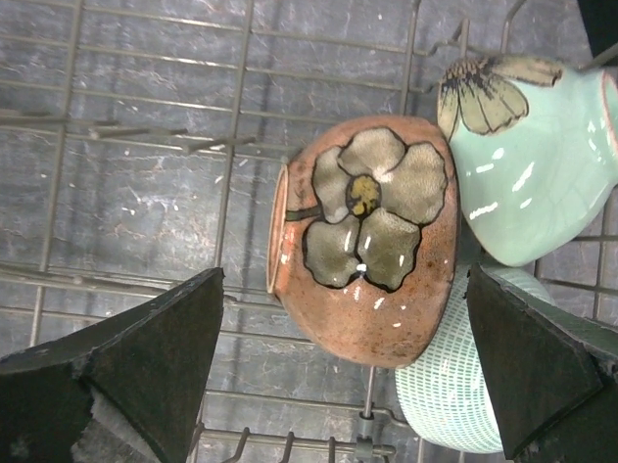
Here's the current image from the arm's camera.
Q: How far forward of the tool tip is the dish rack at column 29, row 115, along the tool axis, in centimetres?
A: 17.2 centimetres in the pointing direction.
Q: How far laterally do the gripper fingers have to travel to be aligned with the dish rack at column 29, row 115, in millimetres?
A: 227 millimetres left, more or less.
